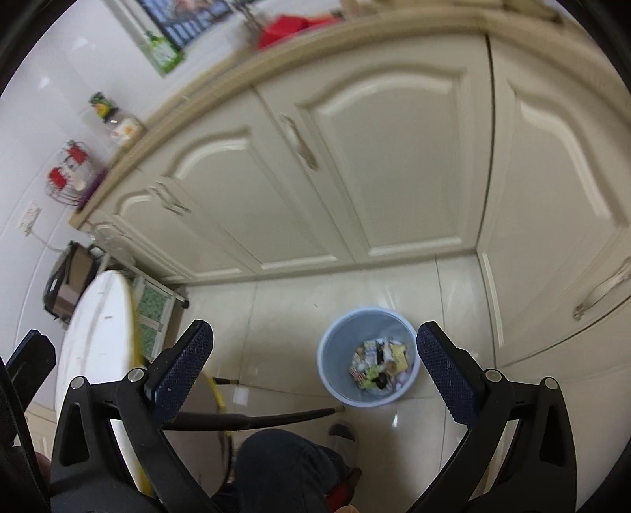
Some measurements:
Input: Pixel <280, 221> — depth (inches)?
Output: around 28.6 inches
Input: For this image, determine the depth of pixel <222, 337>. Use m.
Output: around 1.087 metres
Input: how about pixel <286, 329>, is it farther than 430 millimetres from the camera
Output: yes
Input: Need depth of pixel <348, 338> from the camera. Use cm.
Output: around 70.8 centimetres
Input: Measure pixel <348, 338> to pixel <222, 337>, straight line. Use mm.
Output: around 688 millimetres
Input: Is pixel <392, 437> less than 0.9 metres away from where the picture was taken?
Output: yes
